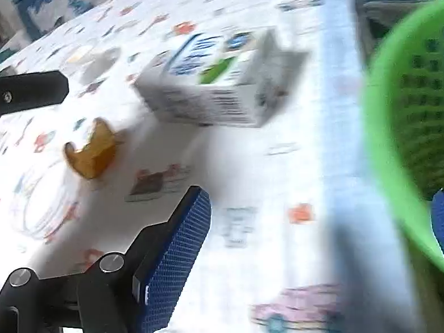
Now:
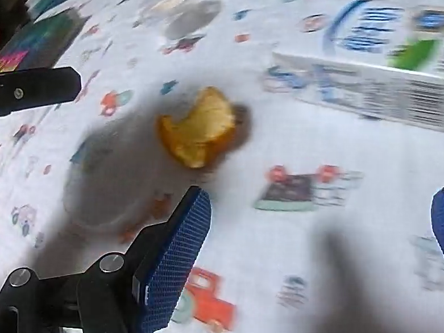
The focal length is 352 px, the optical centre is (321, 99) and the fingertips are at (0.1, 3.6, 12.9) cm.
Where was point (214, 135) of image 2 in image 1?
[99, 154]
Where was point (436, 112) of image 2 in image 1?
[242, 112]
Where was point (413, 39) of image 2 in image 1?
[220, 59]
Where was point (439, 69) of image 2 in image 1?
[228, 78]
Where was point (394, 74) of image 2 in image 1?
[201, 88]
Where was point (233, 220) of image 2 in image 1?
[112, 212]
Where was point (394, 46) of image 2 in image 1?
[205, 66]
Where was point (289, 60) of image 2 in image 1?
[143, 89]
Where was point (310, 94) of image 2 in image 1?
[163, 113]
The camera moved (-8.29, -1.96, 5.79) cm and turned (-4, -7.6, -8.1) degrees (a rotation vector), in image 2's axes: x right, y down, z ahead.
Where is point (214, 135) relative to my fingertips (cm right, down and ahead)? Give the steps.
Same point in image 1: (99, 154)
Lens distortion: too large to triangulate
Depth ≈ 20.8 cm
Right of the camera ≈ -6.6 cm
Down from the camera ≈ 2.2 cm
From the fingertips = (right, down, depth) - fingertips = (-6.6, 2.2, 20.8) - (0.1, 3.6, 12.9) = (-6.7, -1.4, 7.9) cm
Between the fingers? no
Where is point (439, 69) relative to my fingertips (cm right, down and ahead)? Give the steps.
Same point in image 1: (228, 78)
Lens distortion: small
Corrected for the turn = (228, 78) rotated by (4, 7.6, 8.1) degrees = (281, 45)
Shift in x = 281 - 439 = -158 px
Pixels from centre = 281 - 321 = -40 px
Depth = (focal length · move right - pixels from centre · move ahead) / shift = (352 · (-8.29) - (-40) · 5.79) / (-158) = (-2918.08 - (-231.6)) / (-158) = -2686.48 / (-158) = 17.0 cm
Right of the camera ≈ 6.0 cm
Down from the camera ≈ -1.5 cm
From the fingertips = (right, down, depth) - fingertips = (6.0, -1.5, 17.0) - (0.1, 3.6, 12.9) = (5.9, -5.1, 4.1) cm
Between the fingers? no
